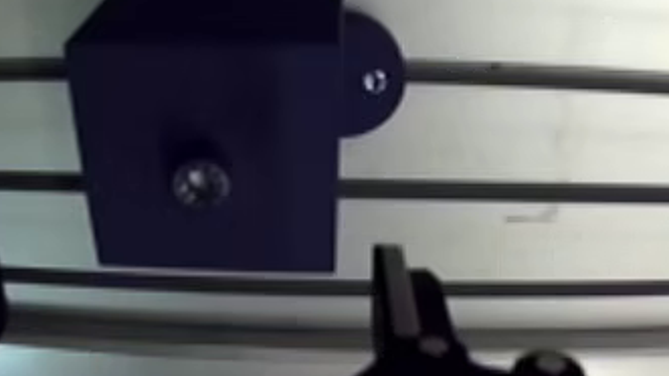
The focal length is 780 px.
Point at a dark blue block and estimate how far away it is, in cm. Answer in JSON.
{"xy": [205, 67], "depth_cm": 20.1}
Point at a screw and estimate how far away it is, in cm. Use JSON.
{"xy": [199, 182], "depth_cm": 21.2}
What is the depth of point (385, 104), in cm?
26.8
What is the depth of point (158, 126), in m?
0.210
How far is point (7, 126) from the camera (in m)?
0.290
